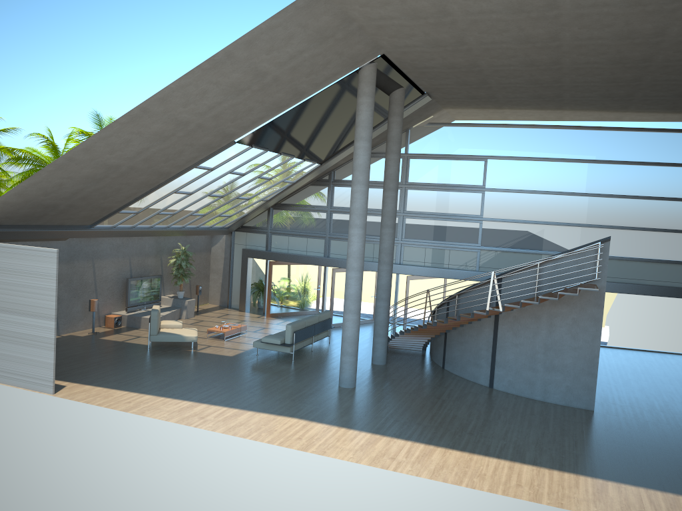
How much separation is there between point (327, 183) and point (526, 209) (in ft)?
21.0

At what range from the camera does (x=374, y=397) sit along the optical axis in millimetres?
12240

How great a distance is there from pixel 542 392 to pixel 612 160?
7.90 metres

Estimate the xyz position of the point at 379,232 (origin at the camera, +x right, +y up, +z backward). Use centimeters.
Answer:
(123, 74, -1901)

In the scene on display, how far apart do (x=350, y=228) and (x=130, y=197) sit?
5611 mm

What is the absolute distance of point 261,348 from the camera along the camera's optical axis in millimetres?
15864

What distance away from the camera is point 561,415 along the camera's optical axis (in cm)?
1184

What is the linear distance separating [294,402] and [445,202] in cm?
900

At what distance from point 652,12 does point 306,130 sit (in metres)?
7.98

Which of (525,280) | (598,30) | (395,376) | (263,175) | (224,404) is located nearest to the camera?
(598,30)

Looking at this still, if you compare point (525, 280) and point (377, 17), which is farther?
point (525, 280)

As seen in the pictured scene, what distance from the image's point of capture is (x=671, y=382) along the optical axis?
15056mm

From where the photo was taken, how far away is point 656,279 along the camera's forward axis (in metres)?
17.0

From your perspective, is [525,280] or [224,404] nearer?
[224,404]

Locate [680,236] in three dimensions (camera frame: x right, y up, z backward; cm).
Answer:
(966, 54, -1682)

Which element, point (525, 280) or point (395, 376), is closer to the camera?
point (525, 280)

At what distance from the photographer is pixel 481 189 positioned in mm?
17816

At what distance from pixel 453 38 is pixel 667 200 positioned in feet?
31.3

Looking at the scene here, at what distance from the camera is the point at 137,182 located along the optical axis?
13.5 m

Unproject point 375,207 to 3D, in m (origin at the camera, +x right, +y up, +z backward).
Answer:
(1.10, 1.55, -19.01)

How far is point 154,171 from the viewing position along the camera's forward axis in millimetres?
13331

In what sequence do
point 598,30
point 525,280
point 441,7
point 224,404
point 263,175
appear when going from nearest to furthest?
point 441,7
point 598,30
point 224,404
point 525,280
point 263,175

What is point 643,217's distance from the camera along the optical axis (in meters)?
16.9
